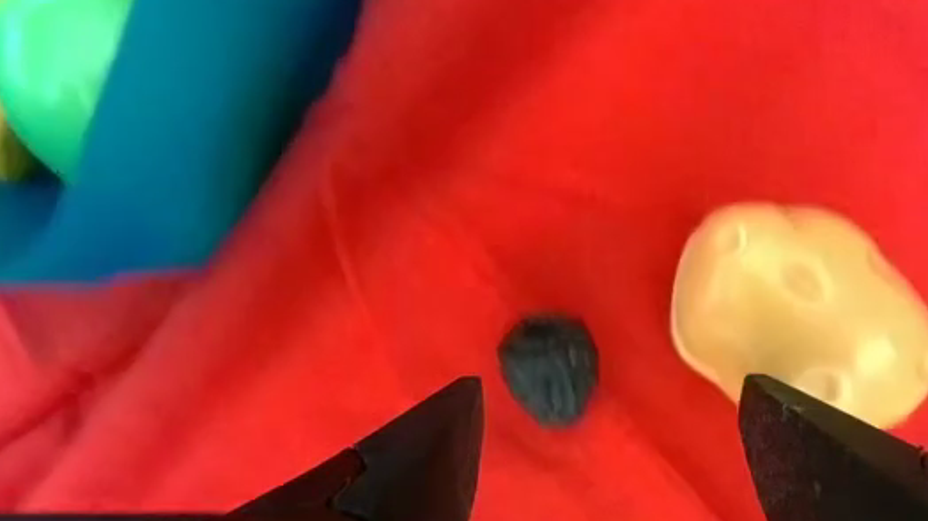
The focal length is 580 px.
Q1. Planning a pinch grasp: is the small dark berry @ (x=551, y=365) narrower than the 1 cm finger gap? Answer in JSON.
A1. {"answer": false}

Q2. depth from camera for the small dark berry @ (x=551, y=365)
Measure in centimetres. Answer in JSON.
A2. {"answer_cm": 13.8}

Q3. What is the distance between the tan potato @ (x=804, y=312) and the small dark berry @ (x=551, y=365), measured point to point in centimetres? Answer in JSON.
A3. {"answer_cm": 5.7}

